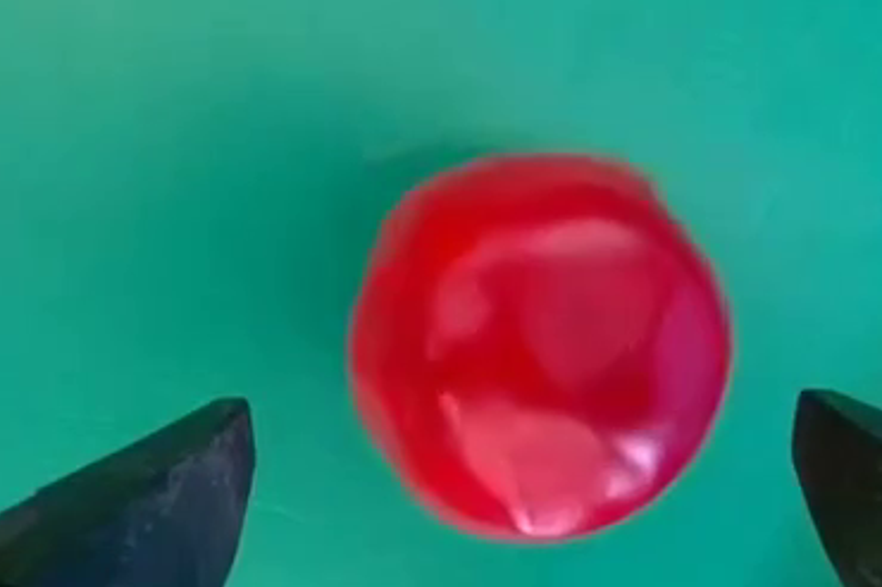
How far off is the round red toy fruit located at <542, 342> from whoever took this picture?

about 4.7 inches

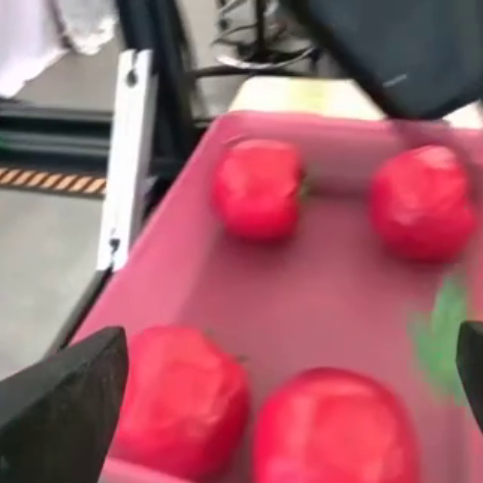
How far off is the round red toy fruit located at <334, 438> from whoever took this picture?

about 7.3 inches

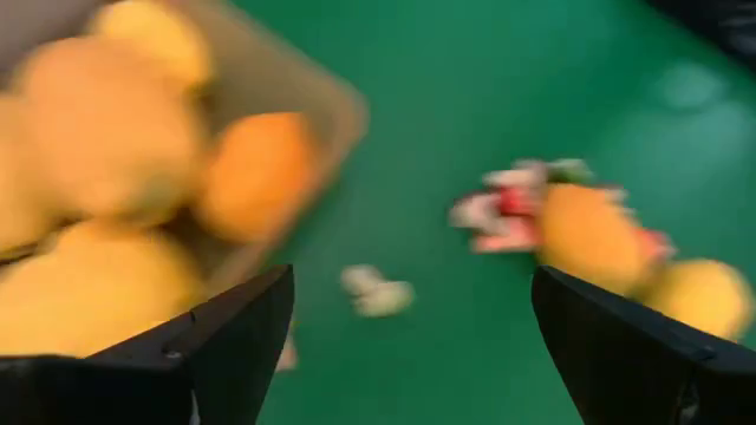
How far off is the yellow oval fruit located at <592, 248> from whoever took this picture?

about 8.8 inches

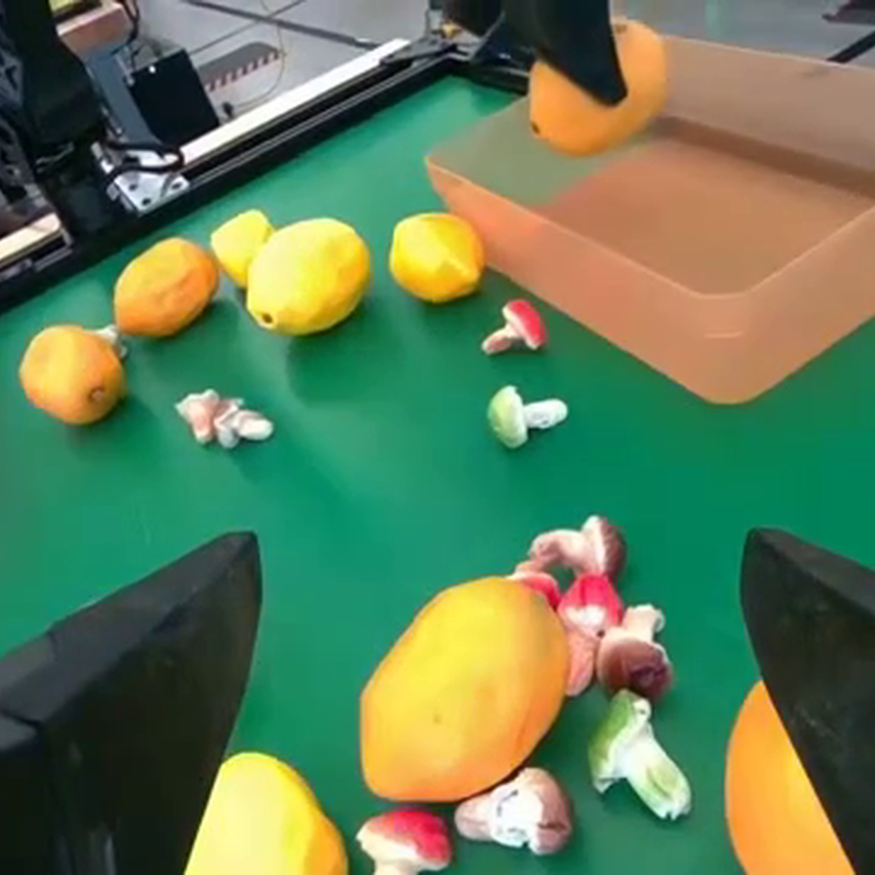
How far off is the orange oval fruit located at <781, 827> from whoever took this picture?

about 7.2 inches

